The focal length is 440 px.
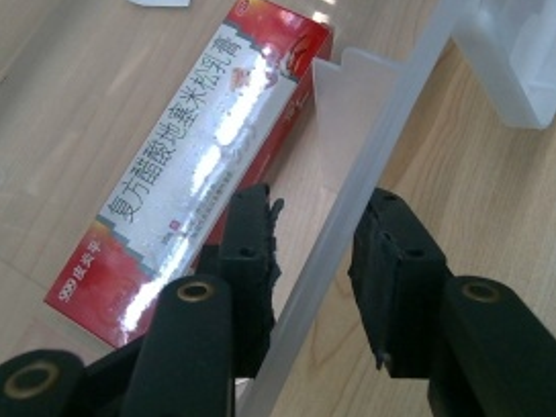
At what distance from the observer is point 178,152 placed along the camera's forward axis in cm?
16.0

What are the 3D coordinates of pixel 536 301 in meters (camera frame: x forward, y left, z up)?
(0.164, -0.094, -0.034)

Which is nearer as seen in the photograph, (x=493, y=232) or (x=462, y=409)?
(x=462, y=409)

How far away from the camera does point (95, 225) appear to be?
0.157 metres

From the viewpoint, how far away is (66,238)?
7.20 inches

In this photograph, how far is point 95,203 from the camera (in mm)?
185

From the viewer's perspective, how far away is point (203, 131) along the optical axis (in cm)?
16.1

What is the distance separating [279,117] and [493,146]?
0.290ft

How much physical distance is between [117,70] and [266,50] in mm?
77

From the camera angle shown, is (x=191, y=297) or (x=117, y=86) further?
(x=117, y=86)

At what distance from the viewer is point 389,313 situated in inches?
3.08

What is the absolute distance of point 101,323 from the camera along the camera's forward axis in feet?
0.495

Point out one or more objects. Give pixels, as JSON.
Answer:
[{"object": "clear latch", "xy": [550, 33]}]

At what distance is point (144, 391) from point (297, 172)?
13.7cm

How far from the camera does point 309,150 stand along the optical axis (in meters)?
0.184

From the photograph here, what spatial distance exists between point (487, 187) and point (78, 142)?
173 millimetres

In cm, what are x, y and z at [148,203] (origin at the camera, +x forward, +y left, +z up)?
(15.7, 4.6, 0.2)

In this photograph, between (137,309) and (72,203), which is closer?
(137,309)
